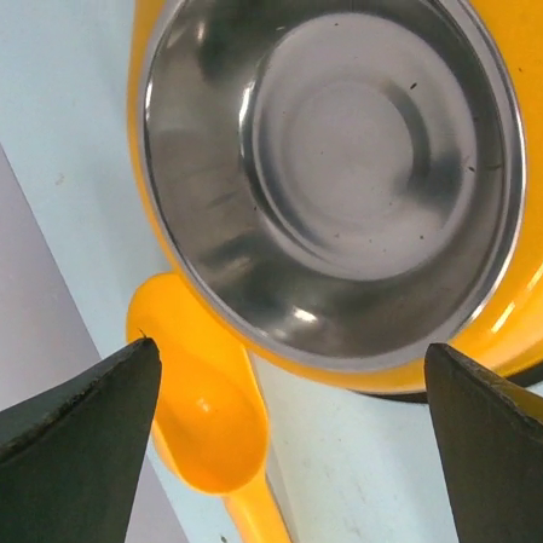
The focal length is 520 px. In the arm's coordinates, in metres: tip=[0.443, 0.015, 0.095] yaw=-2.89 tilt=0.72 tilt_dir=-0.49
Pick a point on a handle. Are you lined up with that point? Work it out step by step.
Handle: pixel (252, 504)
Where the gripper would land if it went straight down: (395, 269)
Offset right in the image ~ -0.061 m
Offset up in the image ~ -0.140 m
Image right, in the arm's axes = (cos(yaw), sin(yaw)) = (cos(-2.89), sin(-2.89)) = (-0.969, -0.249)
Image up, in the arm's axes = (-sin(yaw), cos(yaw)) = (0.249, -0.969)
Move = offset right * image right + offset up * image up = -0.061 * (-0.969, -0.249) + (-0.140) * (0.249, -0.969) = (0.024, 0.151) m
Goal = tip + move = (0.443, 0.015) + (0.024, 0.151) = (0.467, 0.166) m
Length of the move = sqrt(0.024**2 + 0.151**2) = 0.153 m
Lined up (within 0.02 m)? 0.153 >= 0.02, so no
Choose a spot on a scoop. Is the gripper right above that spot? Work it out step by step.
Scoop: pixel (208, 432)
Where the gripper would land if it went straight down: (395, 269)
Offset right in the image ~ -0.079 m
Offset up in the image ~ -0.094 m
Image right, in the arm's axes = (cos(yaw), sin(yaw)) = (cos(-2.89), sin(-2.89)) = (-0.969, -0.249)
Image up, in the arm's axes = (-sin(yaw), cos(yaw)) = (0.249, -0.969)
Move = offset right * image right + offset up * image up = -0.079 * (-0.969, -0.249) + (-0.094) * (0.249, -0.969) = (0.053, 0.111) m
Goal = tip + move = (0.443, 0.015) + (0.053, 0.111) = (0.496, 0.126) m
Length of the move = sqrt(0.053**2 + 0.111**2) = 0.123 m
Lined up (within 0.02 m)? 0.123 >= 0.02, so no
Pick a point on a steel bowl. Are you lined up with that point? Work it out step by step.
Steel bowl: pixel (333, 139)
Where the gripper would land if it went straight down: (395, 269)
Offset right in the image ~ -0.029 m
Offset up in the image ~ 0.048 m
Image right, in the arm's axes = (cos(yaw), sin(yaw)) = (cos(-2.89), sin(-2.89)) = (-0.969, -0.249)
Image up, in the arm's axes = (-sin(yaw), cos(yaw)) = (0.249, -0.969)
Move = offset right * image right + offset up * image up = -0.029 * (-0.969, -0.249) + 0.048 * (0.249, -0.969) = (0.040, -0.039) m
Goal = tip + move = (0.443, 0.015) + (0.040, -0.039) = (0.483, -0.024) m
Length of the move = sqrt(0.040**2 + (-0.039)**2) = 0.056 m
Lined up (within 0.02 m)? 0.056 >= 0.02, so no
